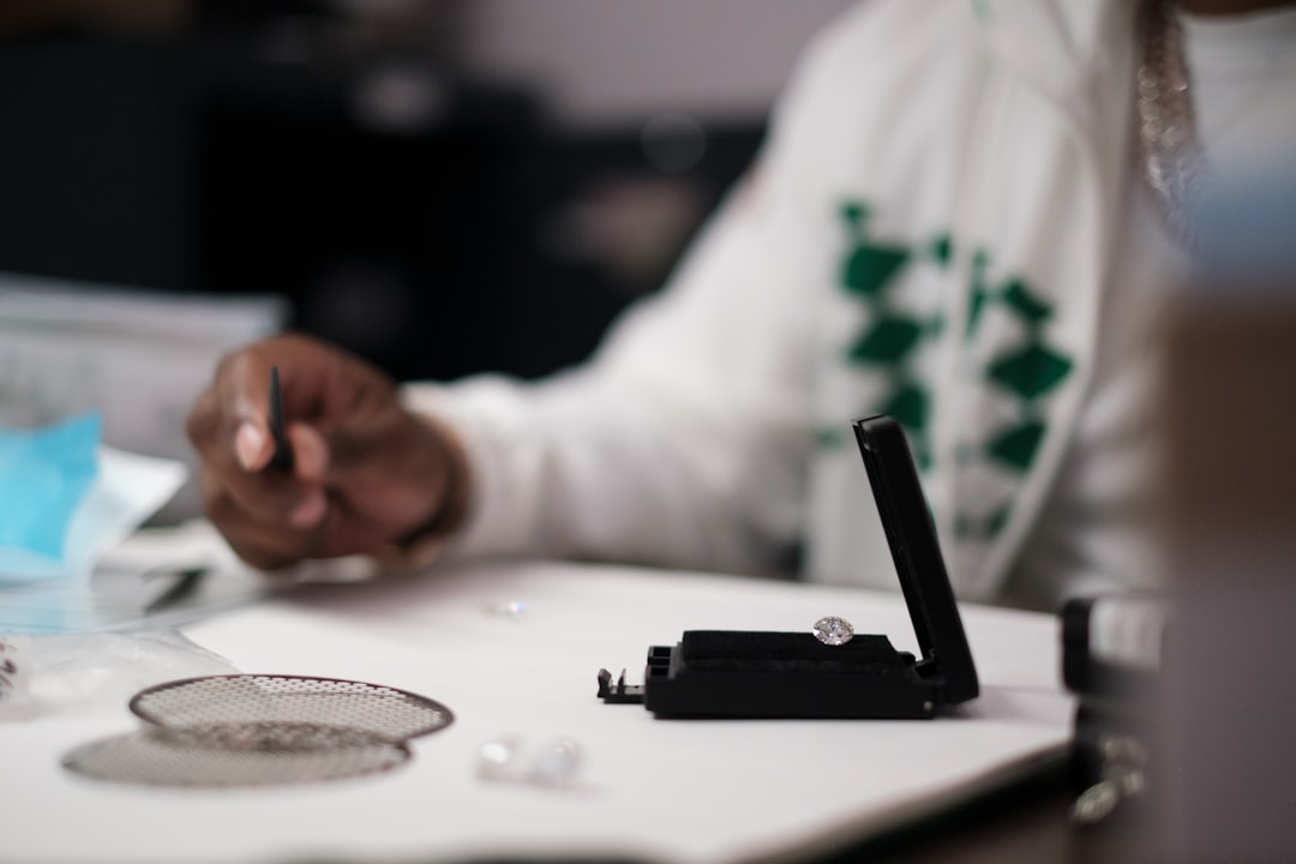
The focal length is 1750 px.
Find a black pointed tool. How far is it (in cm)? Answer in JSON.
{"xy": [277, 425], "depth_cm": 48.7}
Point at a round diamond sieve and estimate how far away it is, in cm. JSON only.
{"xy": [237, 754], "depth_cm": 33.2}
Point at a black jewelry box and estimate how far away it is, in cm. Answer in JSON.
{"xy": [816, 663], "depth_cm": 37.5}
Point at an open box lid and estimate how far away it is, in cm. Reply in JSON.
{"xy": [918, 556], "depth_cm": 37.9}
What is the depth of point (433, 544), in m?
0.610
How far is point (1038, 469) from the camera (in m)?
0.633
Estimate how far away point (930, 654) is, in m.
0.381
